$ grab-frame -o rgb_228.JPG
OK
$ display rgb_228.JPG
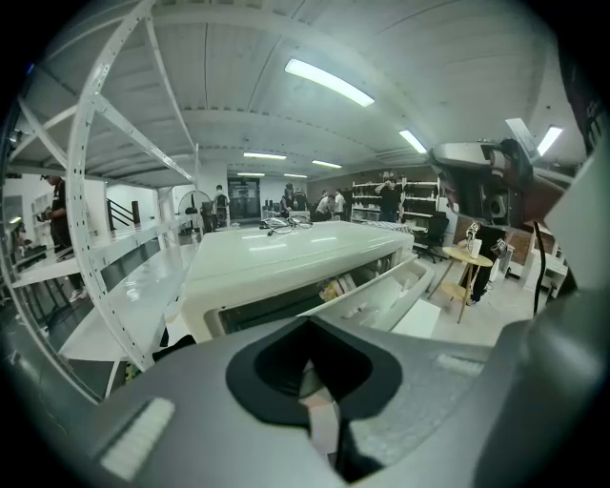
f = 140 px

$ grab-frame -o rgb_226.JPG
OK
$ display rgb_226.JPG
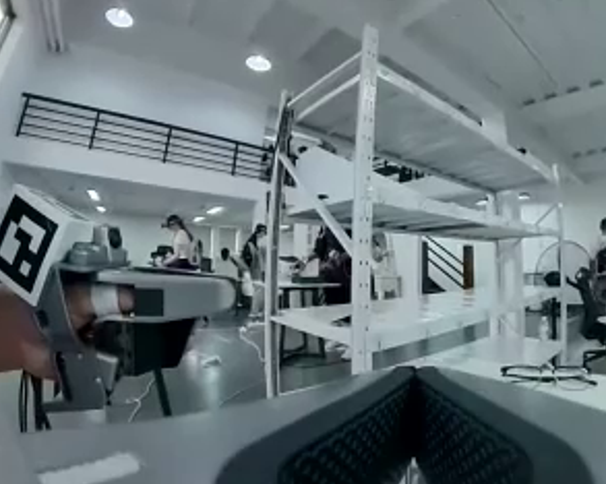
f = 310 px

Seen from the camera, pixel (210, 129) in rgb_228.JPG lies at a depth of 2.3 m.
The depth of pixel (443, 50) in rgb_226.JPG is 1.9 m.
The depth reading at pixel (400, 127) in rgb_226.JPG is 1.3 m.
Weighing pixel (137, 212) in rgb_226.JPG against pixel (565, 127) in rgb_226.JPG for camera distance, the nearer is pixel (565, 127) in rgb_226.JPG.
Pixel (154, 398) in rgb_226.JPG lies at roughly 2.1 m from the camera.
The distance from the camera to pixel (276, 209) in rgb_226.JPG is 1.4 m.
